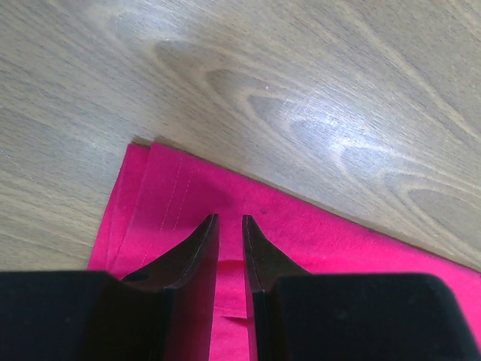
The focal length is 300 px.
Prompt: In the photo, does the red cloth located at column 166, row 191 appear to the left of the hand? Write 1 for yes and 0 for no.
Response: 1

Prompt: Tell me how much farther the gripper must advance to line up with the red cloth. No need to be exact.
Response: Roughly 17 millimeters.

